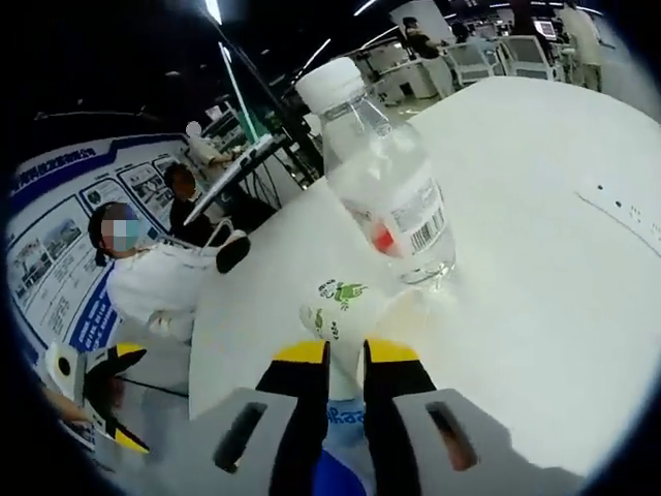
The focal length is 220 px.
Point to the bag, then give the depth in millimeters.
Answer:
[346, 419], 113 millimeters

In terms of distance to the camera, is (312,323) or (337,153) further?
(312,323)

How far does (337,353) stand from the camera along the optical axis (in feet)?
0.41

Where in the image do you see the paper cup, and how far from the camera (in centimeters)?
(351, 309), 13.1 centimeters

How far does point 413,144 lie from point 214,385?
1.160ft

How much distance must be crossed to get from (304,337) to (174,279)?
665 mm

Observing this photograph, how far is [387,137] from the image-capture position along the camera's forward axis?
99 millimetres

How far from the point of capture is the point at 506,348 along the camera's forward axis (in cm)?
10.8

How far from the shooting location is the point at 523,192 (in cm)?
17.9

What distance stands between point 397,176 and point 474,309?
0.406ft

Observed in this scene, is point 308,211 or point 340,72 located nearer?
point 340,72

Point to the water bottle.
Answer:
(383,186)

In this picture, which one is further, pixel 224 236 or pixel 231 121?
pixel 231 121

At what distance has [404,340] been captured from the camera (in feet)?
0.53

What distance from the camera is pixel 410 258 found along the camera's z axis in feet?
0.44

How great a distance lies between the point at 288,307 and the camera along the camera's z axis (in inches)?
10.17

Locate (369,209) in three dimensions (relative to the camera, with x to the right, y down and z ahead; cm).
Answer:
(1.6, -1.8, 11.6)

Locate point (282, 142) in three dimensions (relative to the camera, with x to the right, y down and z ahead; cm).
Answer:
(-13.0, -22.5, 43.9)

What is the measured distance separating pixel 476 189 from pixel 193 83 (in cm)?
508.7

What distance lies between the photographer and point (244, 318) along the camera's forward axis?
28.8 centimetres
